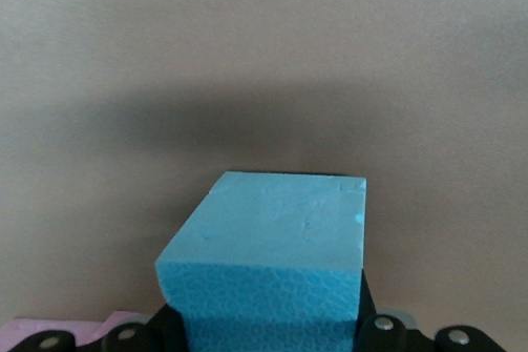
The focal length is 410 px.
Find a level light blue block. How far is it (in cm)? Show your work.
Location: (260, 272)
Opposite edges: (158, 278), (359, 284)
Apparent span = √((359 - 158)² + (284 - 278)²) = 201 px
Real span ≈ 5.6 cm
Depth = focal length · real span / apparent span = 410 · 5.6 / 201 = 11.4 cm
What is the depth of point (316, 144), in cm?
18.0
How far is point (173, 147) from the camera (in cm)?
19.0
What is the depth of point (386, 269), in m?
0.192
